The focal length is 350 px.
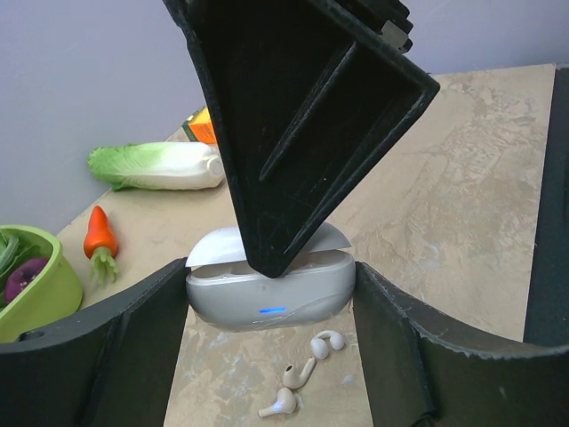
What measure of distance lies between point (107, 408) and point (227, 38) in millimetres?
95

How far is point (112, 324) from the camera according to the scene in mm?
82

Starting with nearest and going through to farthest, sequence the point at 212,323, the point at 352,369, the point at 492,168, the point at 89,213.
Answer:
1. the point at 212,323
2. the point at 352,369
3. the point at 492,168
4. the point at 89,213

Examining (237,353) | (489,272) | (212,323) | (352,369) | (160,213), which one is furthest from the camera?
(160,213)

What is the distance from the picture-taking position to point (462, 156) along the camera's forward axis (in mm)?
412

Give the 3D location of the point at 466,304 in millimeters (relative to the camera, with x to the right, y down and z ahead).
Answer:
(144, 72, 281)

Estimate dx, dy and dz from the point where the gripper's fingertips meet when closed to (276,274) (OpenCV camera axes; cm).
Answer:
(0.4, -0.4, -2.6)

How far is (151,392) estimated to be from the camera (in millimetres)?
106

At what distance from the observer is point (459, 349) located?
66 millimetres

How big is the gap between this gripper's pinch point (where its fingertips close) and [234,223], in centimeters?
32.2

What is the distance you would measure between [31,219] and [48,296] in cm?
27.9

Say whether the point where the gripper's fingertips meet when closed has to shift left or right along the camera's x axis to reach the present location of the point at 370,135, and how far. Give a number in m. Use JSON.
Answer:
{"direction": "right", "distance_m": 0.031}

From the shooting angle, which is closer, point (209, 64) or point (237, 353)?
point (209, 64)

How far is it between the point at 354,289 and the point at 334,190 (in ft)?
0.17

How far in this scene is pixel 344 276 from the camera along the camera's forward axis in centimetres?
12.8

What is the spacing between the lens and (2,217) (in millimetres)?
556

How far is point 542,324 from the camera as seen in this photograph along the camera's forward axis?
0.25 m

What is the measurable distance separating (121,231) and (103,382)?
1.713ft

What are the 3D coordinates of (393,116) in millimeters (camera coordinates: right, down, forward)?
(29, -27, 96)

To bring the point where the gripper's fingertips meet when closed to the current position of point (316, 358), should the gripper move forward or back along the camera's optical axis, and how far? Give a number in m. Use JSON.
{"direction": "forward", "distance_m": 0.140}

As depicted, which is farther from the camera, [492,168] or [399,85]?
[492,168]

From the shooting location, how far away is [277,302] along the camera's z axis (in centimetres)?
12.6

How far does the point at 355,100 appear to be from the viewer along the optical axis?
0.10 meters

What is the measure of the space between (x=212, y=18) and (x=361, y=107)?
1.77 inches

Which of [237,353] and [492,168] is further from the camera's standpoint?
[492,168]

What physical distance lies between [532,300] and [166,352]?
0.28m

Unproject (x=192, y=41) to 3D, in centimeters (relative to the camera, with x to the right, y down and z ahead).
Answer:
(-2.4, -4.3, 8.5)
